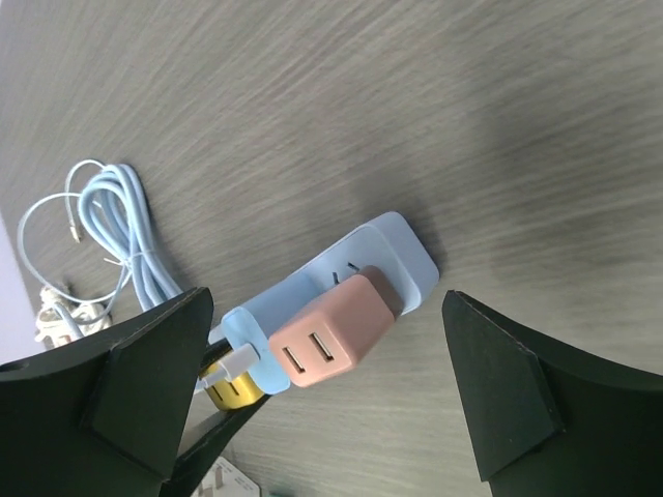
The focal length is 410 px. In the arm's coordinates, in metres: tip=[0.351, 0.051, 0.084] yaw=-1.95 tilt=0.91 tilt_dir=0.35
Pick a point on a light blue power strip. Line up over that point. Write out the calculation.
Light blue power strip: at (385, 243)
Spot straight below the gripper: (339, 291)
Gap right in the image ≈ 0.003 m
Gap up in the image ≈ 0.014 m
Image right, in the arm's axes = (cos(yaw), sin(yaw)) = (cos(-1.95), sin(-1.95)) = (-0.370, -0.929)
Image up, in the arm's axes = (-sin(yaw), cos(yaw)) = (0.929, -0.370)
Move = gap right × image right + gap up × image up = 0.003 × (-0.370, -0.929) + 0.014 × (0.929, -0.370) = (0.012, -0.008) m
Goal = tip + move = (0.351, 0.051) + (0.012, -0.008) = (0.363, 0.043) m
Distance to move = √(0.012² + (-0.008)²) = 0.014 m
Lined up already (within 0.02 m)? 0.014 < 0.02, so yes
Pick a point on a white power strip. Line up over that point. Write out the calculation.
White power strip: at (224, 480)
Spot straight below the gripper: (339, 291)
Gap right in the image ≈ -0.167 m
Gap up in the image ≈ -0.230 m
Image right, in the arm's axes = (cos(yaw), sin(yaw)) = (cos(-1.95), sin(-1.95)) = (-0.370, -0.929)
Image up, in the arm's axes = (-sin(yaw), cos(yaw)) = (0.929, -0.370)
Move = gap right × image right + gap up × image up = -0.167 × (-0.370, -0.929) + (-0.230) × (0.929, -0.370) = (-0.152, 0.240) m
Goal = tip + move = (0.351, 0.051) + (-0.152, 0.240) = (0.199, 0.291) m
Distance to move = √((-0.152)² + 0.240²) = 0.284 m
Lined up already (within 0.02 m)? 0.284 ≥ 0.02, so no
